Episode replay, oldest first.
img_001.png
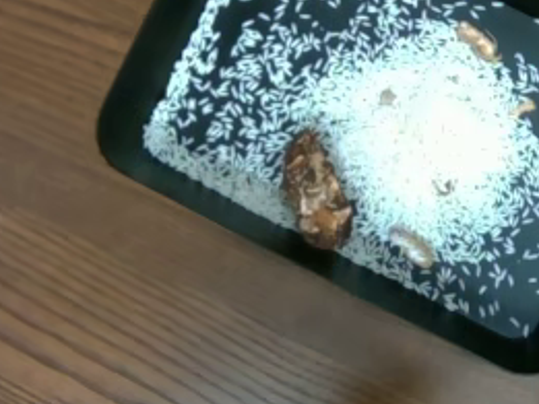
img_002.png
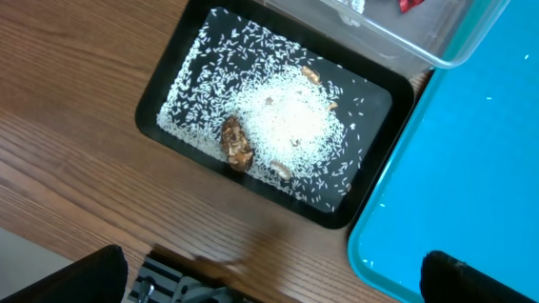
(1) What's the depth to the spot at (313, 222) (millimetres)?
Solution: Around 377 millimeters.
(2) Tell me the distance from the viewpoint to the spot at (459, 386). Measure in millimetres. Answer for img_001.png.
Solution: Around 365 millimeters.
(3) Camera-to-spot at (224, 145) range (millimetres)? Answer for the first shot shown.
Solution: Around 392 millimeters.
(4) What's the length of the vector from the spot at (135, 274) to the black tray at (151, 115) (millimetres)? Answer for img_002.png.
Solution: Around 201 millimeters.
